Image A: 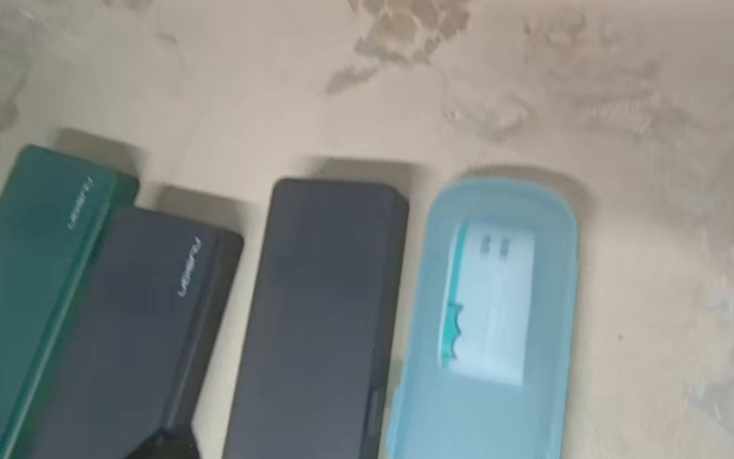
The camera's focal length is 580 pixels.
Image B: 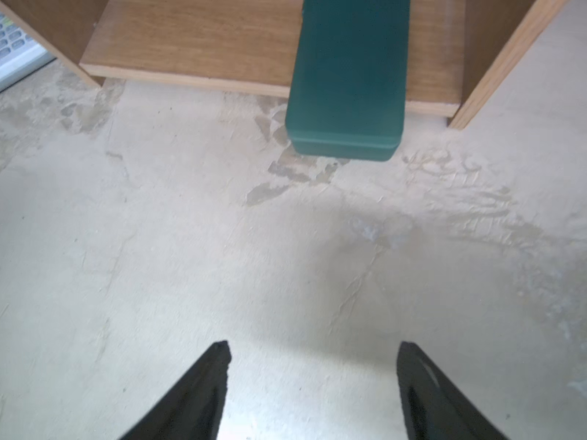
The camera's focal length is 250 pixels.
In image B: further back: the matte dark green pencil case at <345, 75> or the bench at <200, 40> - the bench
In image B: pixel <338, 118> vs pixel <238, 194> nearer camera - pixel <338, 118>
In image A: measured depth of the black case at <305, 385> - 29.7 cm
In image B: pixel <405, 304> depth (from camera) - 15.3 cm
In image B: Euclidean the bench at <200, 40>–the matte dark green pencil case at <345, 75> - 13.3 cm
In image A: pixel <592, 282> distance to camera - 27.4 cm
